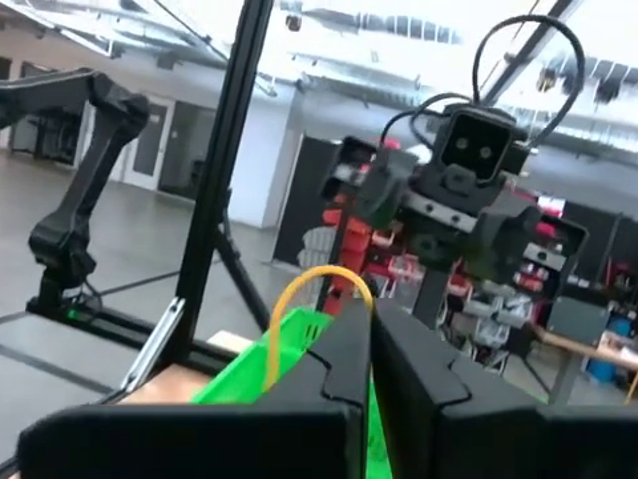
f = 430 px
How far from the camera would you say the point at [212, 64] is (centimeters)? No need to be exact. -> 478 cm
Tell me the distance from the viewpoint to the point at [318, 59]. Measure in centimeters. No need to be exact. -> 469 cm
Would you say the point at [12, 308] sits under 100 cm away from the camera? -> no
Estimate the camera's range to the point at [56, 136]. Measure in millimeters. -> 4895 mm
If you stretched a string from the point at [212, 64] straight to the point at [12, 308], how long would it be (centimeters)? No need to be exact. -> 336 cm
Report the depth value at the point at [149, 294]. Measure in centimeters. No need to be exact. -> 320 cm
